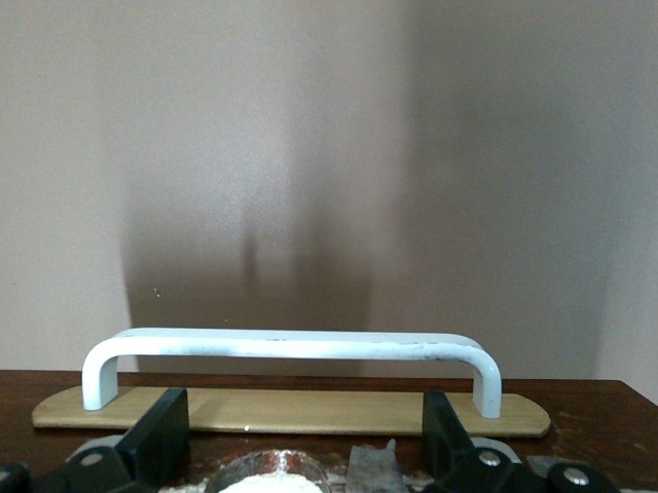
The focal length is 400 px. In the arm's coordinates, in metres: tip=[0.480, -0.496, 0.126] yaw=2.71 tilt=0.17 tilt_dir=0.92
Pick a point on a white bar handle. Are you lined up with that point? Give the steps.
White bar handle: at (292, 346)
Spot straight below the gripper: (307, 401)
Gap right in the picture ≈ -0.005 m
Gap up in the picture ≈ 0.027 m
Picture right, in the arm's axes = (cos(yaw), sin(yaw)) = (cos(2.71), sin(2.71)) = (-0.908, 0.418)
Picture up, in the arm's axes = (-sin(yaw), cos(yaw)) = (-0.418, -0.908)
Move = gap right · picture right + gap up · picture up = -0.005 · (-0.908, 0.418) + 0.027 · (-0.418, -0.908) = (-0.007, -0.027) m
Goal = tip + move = (0.480, -0.496) + (-0.007, -0.027) = (0.473, -0.523) m
Distance to move = √((-0.007)² + (-0.027)²) = 0.028 m
Lined up (within 0.02 m)? 0.028 ≥ 0.02, so no
